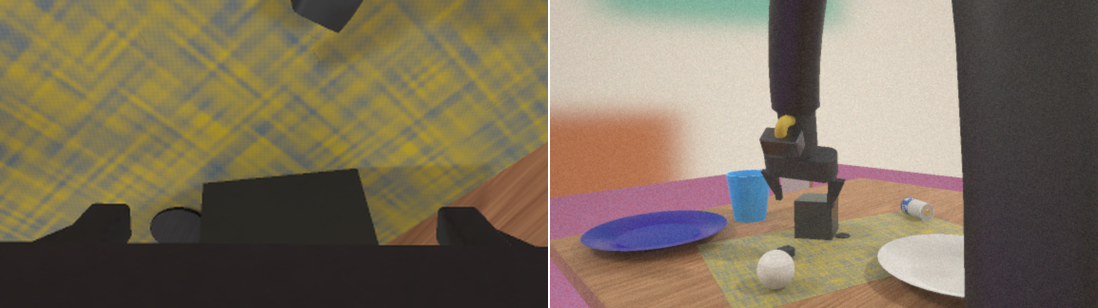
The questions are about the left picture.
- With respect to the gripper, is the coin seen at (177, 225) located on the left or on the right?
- Left
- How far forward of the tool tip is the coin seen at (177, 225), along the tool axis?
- 9.2 centimetres
